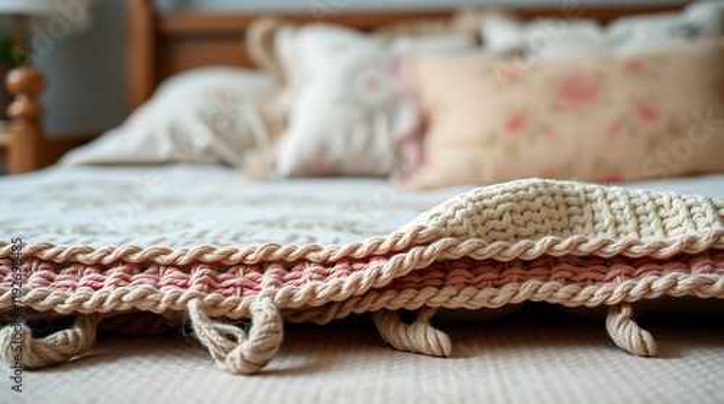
(1) Range to the white pillow at (190, 122), in centimetres? Reply in plain English.
Solution: 198 centimetres or so.
(2) How far is the wooden bedpost at (25, 119) from me, looking through this camera, in centimetres? Reply in plain English.
Solution: The depth is 207 centimetres.
